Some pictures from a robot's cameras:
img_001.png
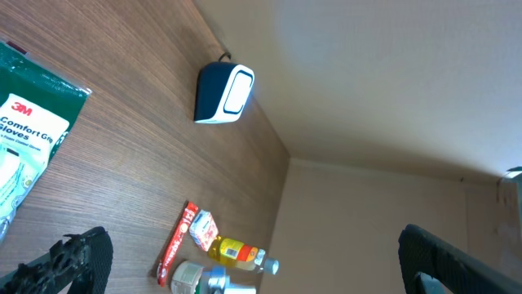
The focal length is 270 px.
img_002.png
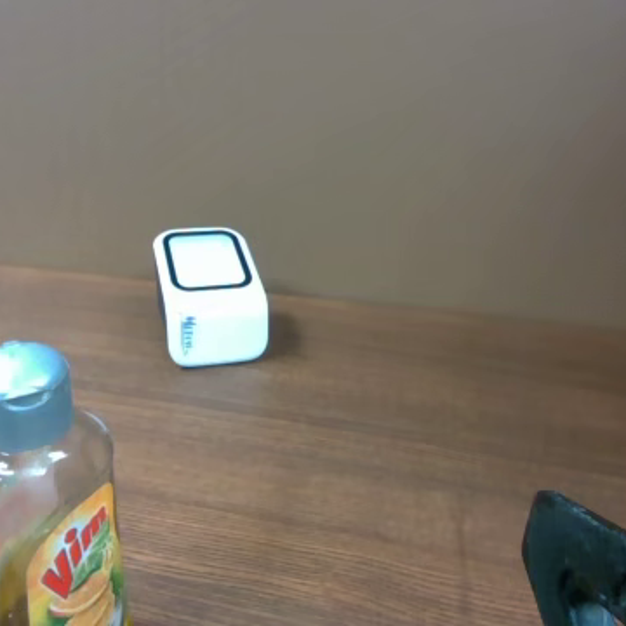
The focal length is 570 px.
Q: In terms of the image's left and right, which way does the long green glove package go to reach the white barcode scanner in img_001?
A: Right
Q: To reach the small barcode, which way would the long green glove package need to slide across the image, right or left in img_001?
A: Right
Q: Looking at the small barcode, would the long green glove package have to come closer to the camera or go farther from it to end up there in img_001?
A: Farther
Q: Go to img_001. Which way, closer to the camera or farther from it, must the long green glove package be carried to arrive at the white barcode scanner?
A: Farther
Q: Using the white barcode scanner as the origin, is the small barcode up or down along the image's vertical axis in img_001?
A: Down
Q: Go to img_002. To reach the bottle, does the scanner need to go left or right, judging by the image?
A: Left
